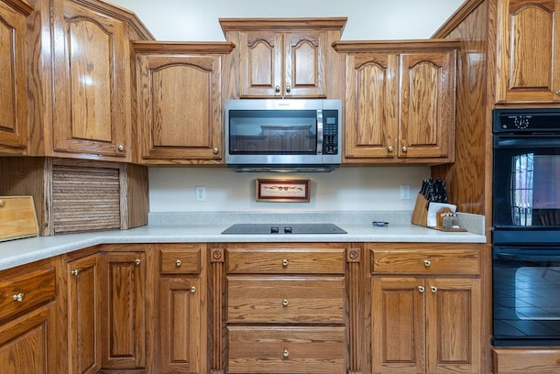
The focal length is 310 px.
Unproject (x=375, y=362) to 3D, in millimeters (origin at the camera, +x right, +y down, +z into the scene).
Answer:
(532, 979, 1715)

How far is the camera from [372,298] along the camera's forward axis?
1716 mm

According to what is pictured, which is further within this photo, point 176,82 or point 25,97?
point 176,82

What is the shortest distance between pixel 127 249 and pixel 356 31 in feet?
7.31

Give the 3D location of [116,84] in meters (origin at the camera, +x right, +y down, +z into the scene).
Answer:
(-0.99, -0.62, 1.87)

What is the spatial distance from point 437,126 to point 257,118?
46.0 inches

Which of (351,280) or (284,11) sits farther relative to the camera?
(284,11)

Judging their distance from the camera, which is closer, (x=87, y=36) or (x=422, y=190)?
(x=87, y=36)

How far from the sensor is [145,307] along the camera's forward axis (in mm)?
1726

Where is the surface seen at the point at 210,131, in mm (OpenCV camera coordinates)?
(-455, -362, 2003)

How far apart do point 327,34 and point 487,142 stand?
45.4 inches

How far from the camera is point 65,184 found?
179cm

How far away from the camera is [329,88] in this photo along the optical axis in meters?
2.01

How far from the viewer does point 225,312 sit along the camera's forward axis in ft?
5.68

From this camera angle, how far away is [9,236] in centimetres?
156

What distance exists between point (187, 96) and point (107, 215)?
3.01 ft

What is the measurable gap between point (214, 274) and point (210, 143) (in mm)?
833

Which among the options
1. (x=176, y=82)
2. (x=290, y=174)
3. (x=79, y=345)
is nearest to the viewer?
(x=79, y=345)

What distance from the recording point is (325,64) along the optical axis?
200 cm

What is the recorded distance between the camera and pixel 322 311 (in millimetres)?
1717

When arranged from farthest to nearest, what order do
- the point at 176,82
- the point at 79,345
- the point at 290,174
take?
the point at 290,174, the point at 176,82, the point at 79,345

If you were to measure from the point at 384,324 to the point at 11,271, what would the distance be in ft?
5.82

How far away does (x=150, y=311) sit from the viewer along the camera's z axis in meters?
1.73
